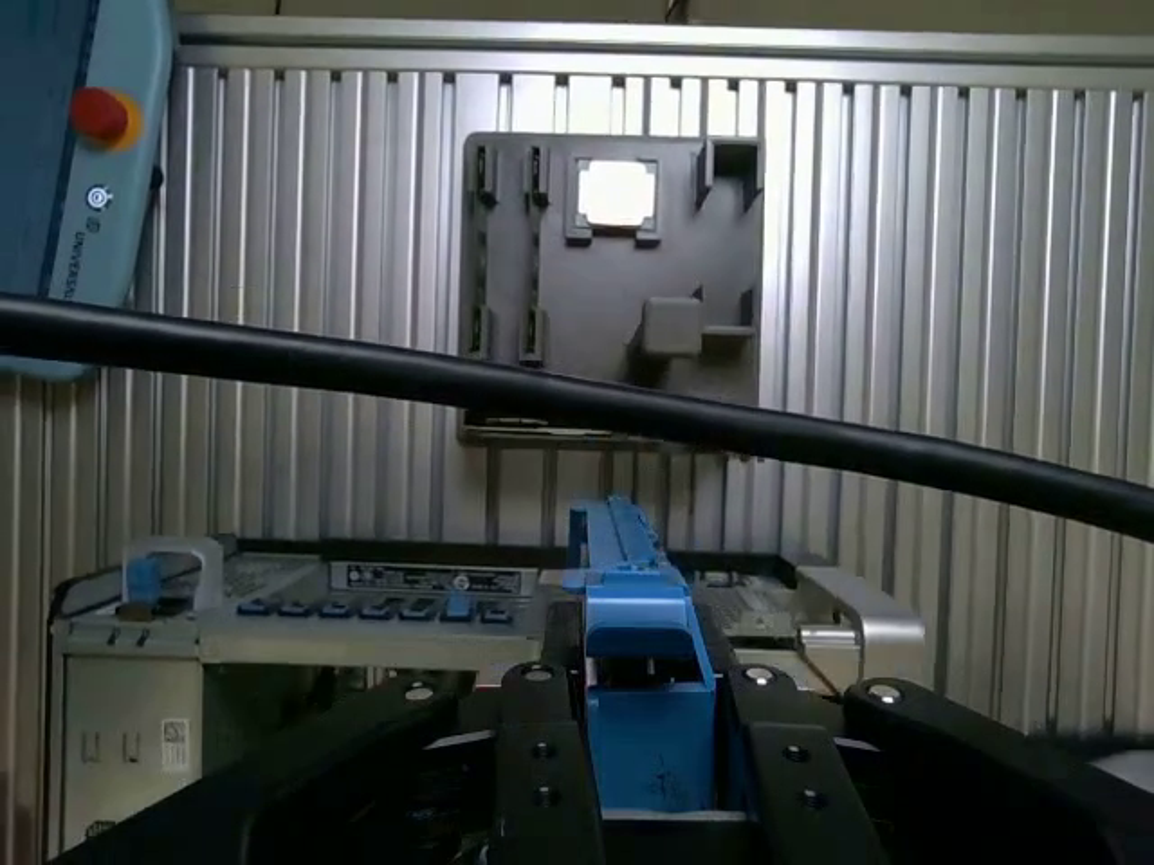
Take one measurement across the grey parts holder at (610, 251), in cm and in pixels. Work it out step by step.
Actual span: about 20.2 cm
Opposite edges: (463, 263), (760, 271)
Span in pixels = sqrt((760 - 463)^2 + (271 - 263)^2) = 297 px
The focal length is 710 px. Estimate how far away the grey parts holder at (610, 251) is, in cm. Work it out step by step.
Depth = focal length * actual span / span in pixels = 710 * 20.2 / 297 = 48.3 cm
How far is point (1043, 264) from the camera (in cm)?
49.4
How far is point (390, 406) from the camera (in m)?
0.497
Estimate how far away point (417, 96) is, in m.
0.494
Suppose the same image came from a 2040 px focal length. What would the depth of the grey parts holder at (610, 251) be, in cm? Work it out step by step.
Depth = focal length * actual span / span in pixels = 2040 * 20.2 / 297 = 138.7 cm
